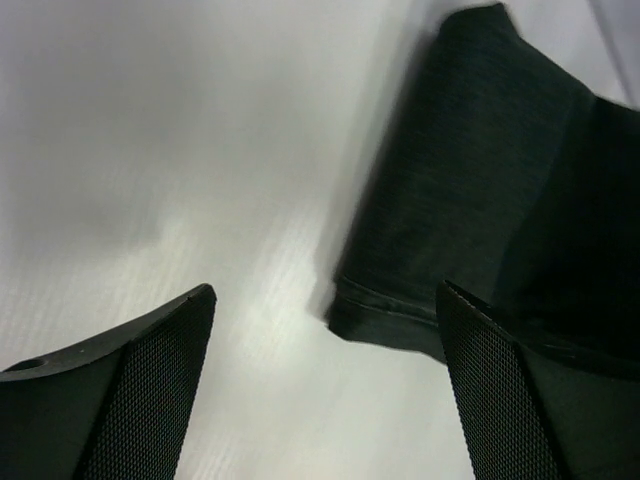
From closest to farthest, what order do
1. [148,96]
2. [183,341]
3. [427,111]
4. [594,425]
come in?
[594,425] < [183,341] < [148,96] < [427,111]

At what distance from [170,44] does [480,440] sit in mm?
168

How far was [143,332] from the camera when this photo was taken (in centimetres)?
9.6

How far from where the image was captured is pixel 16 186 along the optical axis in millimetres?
132

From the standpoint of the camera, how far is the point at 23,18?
4.72 inches

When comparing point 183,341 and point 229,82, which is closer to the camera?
point 183,341

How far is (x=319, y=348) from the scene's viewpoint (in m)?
0.255

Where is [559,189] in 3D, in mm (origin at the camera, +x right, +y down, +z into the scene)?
(198, -44, 328)

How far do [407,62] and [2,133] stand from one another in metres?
0.190

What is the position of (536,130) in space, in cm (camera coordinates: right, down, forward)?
(14.6, -7.7, 26.9)

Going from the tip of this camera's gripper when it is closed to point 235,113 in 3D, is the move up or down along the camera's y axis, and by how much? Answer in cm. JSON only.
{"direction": "up", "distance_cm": 7.4}

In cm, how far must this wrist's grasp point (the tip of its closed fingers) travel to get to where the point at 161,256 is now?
7.4

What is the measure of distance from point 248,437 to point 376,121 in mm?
206

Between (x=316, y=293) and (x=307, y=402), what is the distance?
84mm

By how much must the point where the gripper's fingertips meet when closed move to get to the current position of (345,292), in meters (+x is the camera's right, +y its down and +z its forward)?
(0.013, 0.012, 0.083)

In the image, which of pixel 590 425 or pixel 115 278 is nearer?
pixel 590 425

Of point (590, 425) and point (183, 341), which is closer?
point (590, 425)

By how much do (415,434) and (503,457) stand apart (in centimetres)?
32.9

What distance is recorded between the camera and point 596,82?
376 mm

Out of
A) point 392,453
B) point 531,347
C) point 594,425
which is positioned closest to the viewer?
point 594,425

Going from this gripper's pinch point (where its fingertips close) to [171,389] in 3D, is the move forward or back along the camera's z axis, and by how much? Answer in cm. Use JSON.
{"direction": "back", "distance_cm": 4.1}

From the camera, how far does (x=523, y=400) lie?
8.3 centimetres

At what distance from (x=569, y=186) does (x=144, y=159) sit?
13.03 inches

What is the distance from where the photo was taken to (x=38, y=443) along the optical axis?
0.061 meters

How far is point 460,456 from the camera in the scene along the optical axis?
49.1cm

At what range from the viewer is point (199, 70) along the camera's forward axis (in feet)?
0.508

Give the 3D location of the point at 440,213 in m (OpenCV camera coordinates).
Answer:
(0.069, -0.017, 0.236)
